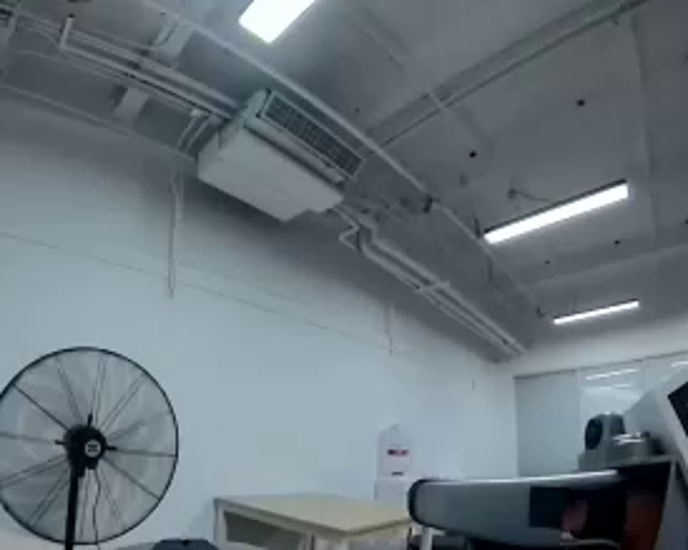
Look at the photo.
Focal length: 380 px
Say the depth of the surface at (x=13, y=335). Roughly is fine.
5 ft.
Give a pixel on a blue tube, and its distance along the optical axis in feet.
Not in the image.
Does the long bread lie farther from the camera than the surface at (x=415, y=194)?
No long bread in view.
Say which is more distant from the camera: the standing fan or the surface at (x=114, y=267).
The surface at (x=114, y=267).
